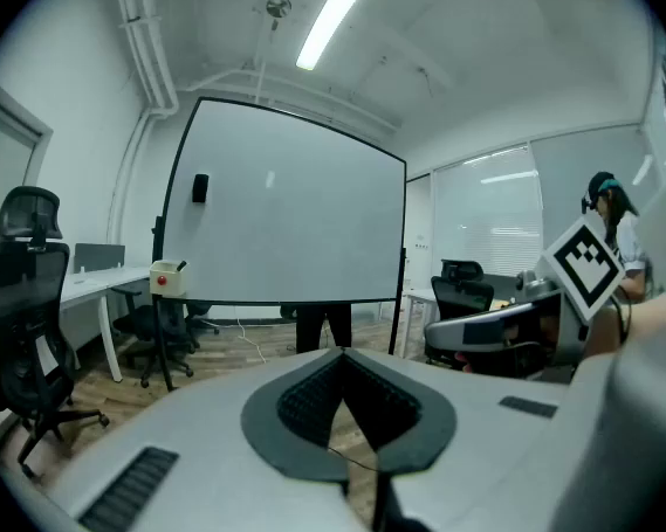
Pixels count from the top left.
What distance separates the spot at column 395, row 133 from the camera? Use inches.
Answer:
109.6 inches
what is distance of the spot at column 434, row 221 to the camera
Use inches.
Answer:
85.6 inches
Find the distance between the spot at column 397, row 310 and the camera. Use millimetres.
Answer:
1051 millimetres
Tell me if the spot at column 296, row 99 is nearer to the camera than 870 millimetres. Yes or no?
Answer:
no
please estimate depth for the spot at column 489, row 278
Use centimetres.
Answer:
123.6 centimetres
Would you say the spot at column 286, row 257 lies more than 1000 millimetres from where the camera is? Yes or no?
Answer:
no
